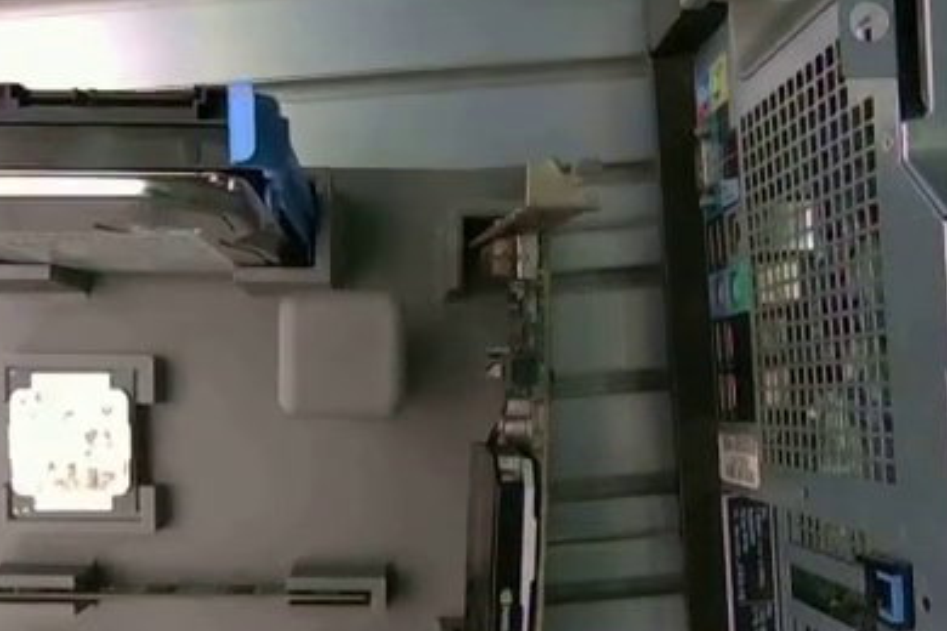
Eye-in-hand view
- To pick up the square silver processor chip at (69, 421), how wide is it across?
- 45 millimetres
